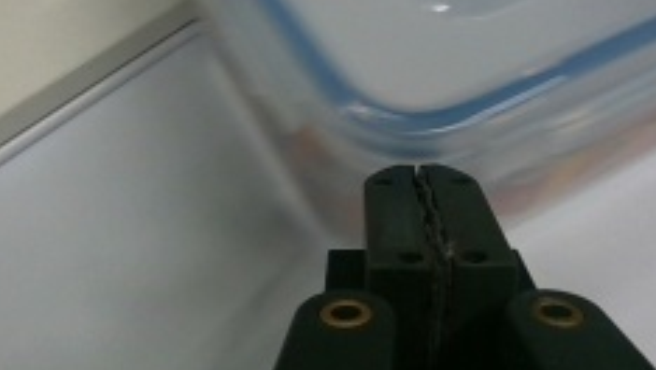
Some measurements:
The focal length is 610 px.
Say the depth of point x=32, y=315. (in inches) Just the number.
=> 5.9
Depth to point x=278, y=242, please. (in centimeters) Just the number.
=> 16.2
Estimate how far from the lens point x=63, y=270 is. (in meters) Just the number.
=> 0.157
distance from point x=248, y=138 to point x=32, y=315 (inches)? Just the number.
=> 2.9
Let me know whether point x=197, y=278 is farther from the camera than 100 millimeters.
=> yes
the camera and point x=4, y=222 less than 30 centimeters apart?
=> yes
